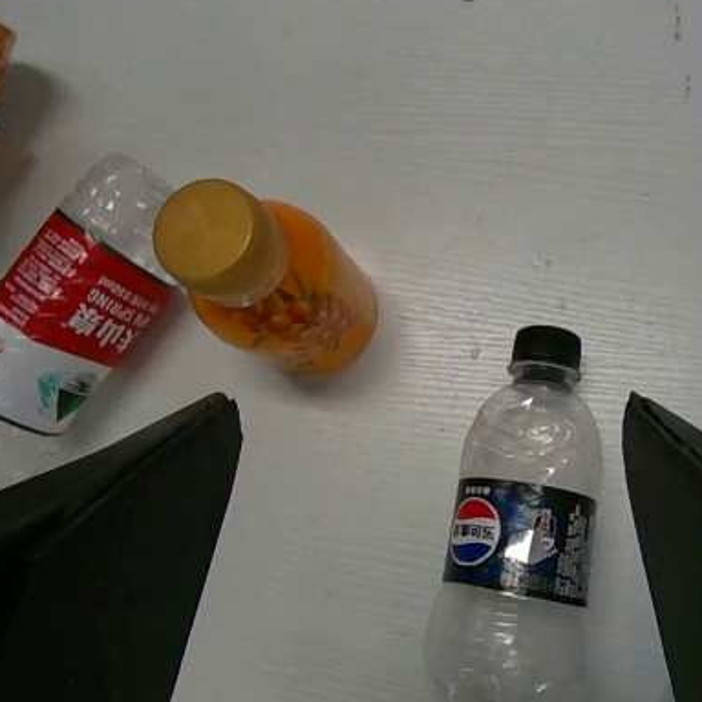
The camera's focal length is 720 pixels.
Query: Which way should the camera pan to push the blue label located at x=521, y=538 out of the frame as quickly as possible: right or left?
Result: Left
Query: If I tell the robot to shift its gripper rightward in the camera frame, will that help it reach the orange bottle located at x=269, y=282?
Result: No
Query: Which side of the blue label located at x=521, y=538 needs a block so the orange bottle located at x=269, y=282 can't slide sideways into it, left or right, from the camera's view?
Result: Left
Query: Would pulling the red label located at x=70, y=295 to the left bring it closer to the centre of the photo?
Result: No
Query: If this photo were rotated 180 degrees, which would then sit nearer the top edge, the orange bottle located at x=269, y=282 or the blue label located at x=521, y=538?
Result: The blue label
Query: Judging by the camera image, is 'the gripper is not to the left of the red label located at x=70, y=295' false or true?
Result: True
